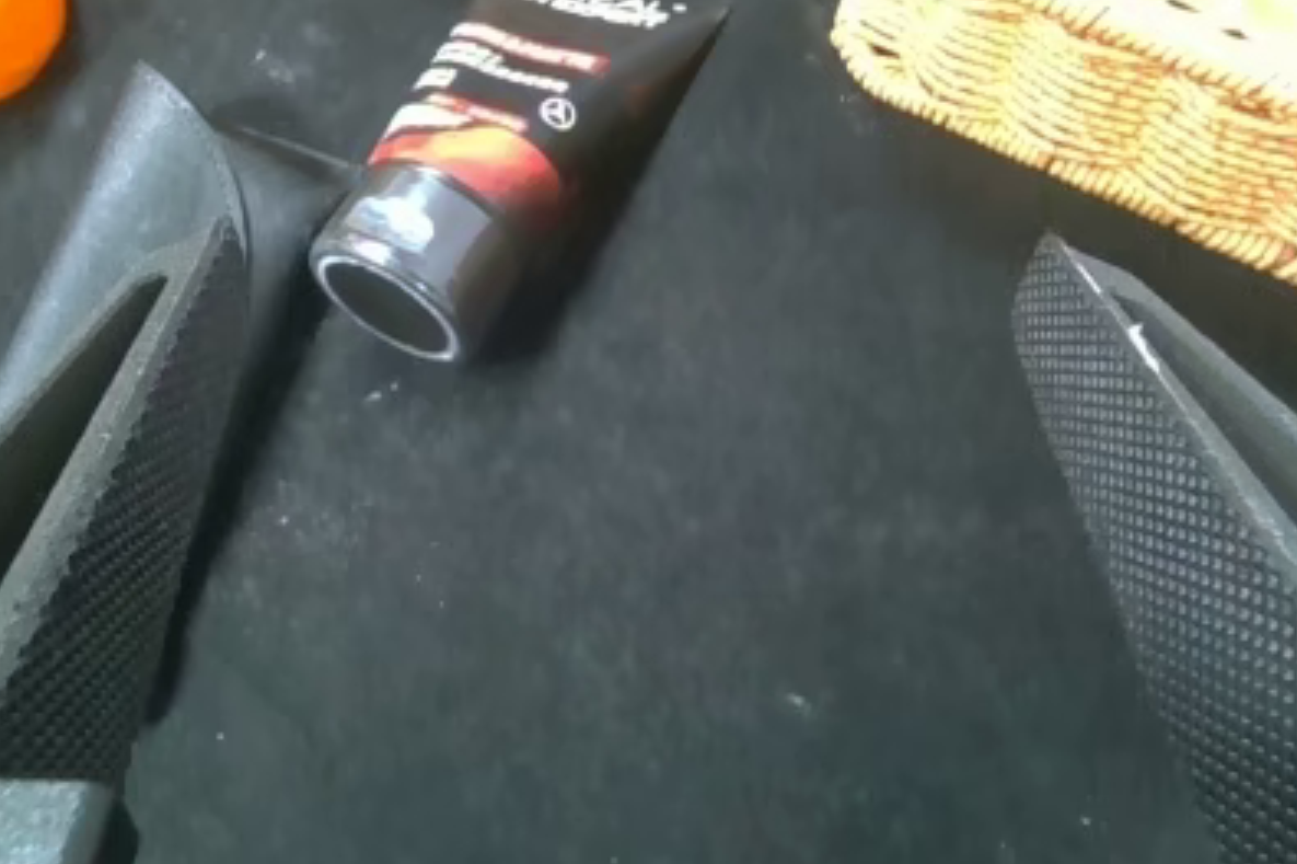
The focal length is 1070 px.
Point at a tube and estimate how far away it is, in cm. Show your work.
Location: (563, 64)
Edges: (418, 76), (579, 190)
Size in the image = sqrt((579 - 418)**2 + (190 - 76)**2) = 197 px
Physical size ~ 5.3 cm
Depth = focal length * physical size / size in the image = 1070 * 5.3 / 197 = 28.8 cm
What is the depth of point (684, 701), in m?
0.247
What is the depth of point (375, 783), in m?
0.257
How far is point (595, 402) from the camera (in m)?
0.276
